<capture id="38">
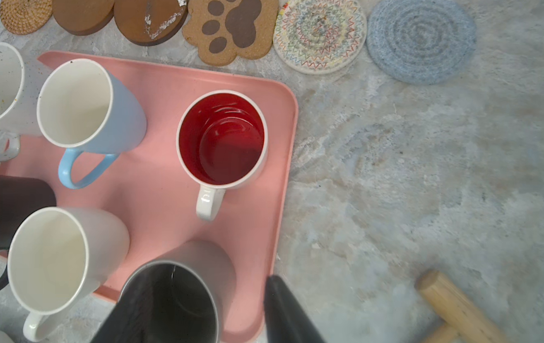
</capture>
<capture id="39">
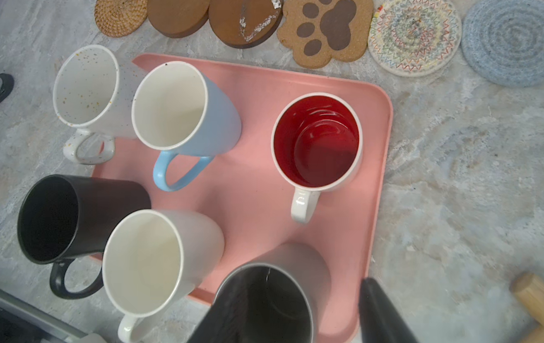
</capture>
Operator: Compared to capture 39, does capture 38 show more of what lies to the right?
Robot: yes
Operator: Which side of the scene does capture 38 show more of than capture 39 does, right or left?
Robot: right
